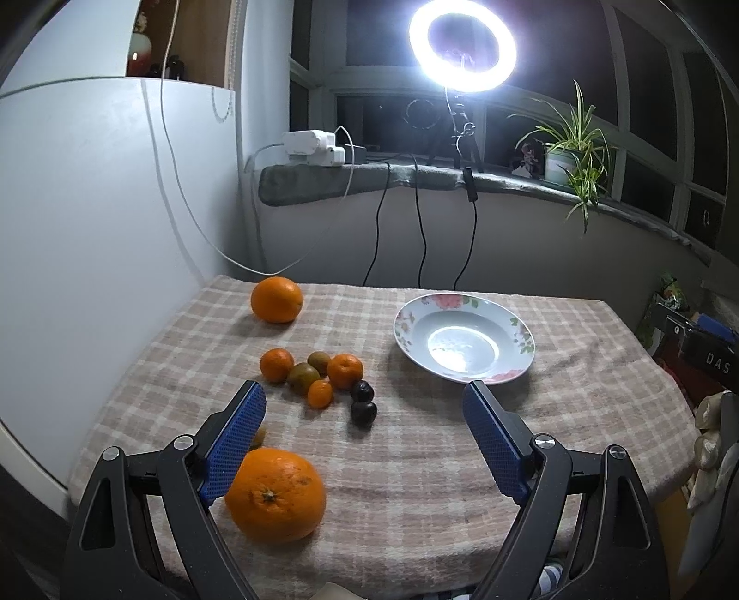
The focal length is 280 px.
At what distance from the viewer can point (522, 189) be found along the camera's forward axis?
49.1 cm

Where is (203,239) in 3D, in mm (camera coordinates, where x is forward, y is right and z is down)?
(461, -300, -126)

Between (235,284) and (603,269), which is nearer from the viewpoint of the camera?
(235,284)

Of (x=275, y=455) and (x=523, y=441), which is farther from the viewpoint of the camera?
(x=275, y=455)

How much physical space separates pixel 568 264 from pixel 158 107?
876mm

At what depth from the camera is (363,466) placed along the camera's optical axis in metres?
0.213

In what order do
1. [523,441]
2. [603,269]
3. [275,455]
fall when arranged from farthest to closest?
[603,269], [275,455], [523,441]

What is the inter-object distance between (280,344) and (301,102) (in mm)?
1113

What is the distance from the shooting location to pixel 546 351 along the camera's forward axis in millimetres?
335

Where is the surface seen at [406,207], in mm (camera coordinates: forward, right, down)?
(547, 84, -200)

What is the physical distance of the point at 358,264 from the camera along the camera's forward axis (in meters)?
0.623

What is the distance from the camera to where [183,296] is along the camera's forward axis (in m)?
0.419

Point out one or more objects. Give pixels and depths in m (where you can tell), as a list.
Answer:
- empty flowered plate (464, 339): 0.354 m
- big orange (275, 494): 0.138 m
- white wall panel (93, 230)
- ring light (462, 44)

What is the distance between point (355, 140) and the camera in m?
1.195

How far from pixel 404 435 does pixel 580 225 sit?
61.4 cm

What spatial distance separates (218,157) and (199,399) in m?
0.456

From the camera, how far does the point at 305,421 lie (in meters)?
0.253

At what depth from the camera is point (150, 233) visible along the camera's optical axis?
322mm
